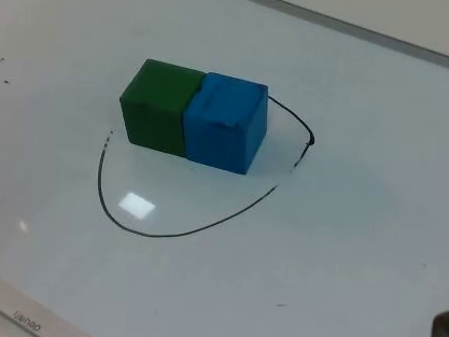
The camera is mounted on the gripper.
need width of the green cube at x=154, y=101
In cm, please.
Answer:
About 4.9 centimeters
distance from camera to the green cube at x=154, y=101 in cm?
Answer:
About 47.9 centimeters
